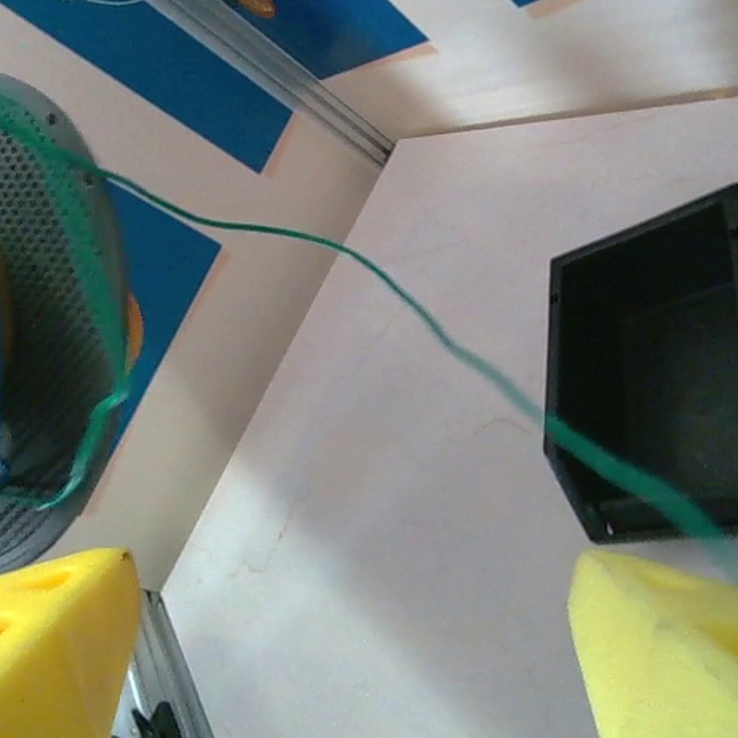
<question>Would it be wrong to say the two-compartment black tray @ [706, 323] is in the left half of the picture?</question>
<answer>yes</answer>
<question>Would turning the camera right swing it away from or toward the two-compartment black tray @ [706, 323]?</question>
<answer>toward</answer>
